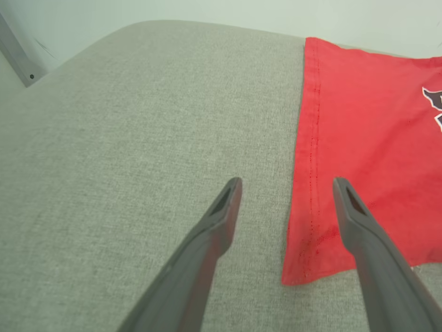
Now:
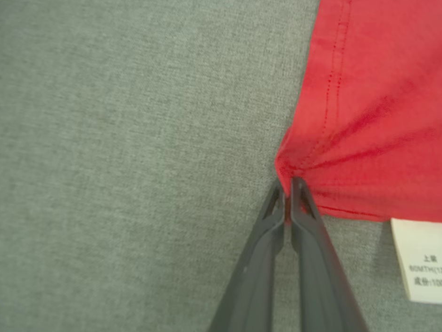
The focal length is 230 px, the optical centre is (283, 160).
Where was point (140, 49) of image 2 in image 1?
[185, 168]
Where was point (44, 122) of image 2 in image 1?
[121, 223]
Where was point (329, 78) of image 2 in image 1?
[309, 174]
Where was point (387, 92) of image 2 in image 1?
[348, 178]
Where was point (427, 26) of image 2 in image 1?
[367, 132]
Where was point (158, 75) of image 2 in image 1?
[198, 184]
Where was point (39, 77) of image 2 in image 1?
[116, 193]
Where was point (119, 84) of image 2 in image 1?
[172, 193]
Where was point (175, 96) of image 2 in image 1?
[210, 197]
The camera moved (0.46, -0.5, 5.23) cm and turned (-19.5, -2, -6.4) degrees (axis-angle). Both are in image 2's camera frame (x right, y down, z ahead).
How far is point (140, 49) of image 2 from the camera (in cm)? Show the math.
Same point in image 1: (185, 168)
Lens distortion: small
With the camera's turn undone = (185, 168) rotated by (19.5, 2, 6.4) degrees = (193, 77)
Disparity in x = 193 - 140 = 53 px
Pixels from centre = 193 - 283 = -90 px
Depth = (focal length * move right - pixels from centre * move ahead) / disparity = (230 * 0.46 - (-90) * 5.23) / 53 = (105.8 - (-470.7)) / 53 = 576.5 / 53 = 10.9 cm
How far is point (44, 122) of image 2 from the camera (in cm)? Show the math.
Same point in image 1: (121, 223)
Lens distortion: too large to triangulate
Depth ≈ 9.0 cm
